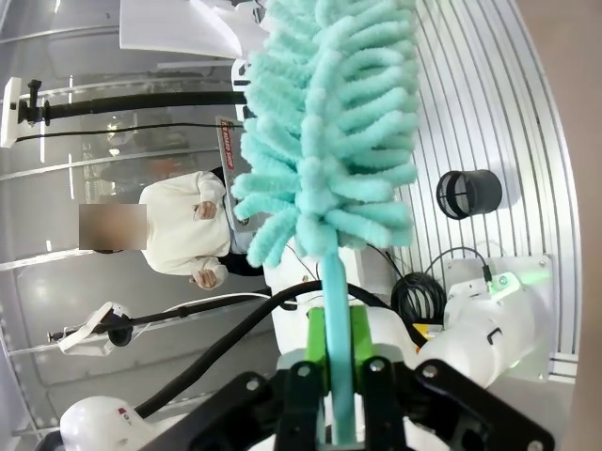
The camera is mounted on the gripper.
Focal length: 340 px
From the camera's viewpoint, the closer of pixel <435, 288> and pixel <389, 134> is pixel <389, 134>.
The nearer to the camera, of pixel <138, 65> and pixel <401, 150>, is pixel <401, 150>.
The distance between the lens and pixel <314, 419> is 80 millimetres.
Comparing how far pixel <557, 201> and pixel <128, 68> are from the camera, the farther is pixel <128, 68>.
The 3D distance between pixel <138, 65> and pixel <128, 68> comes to 98 millimetres.
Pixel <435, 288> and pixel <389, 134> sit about 524 millimetres from each other.
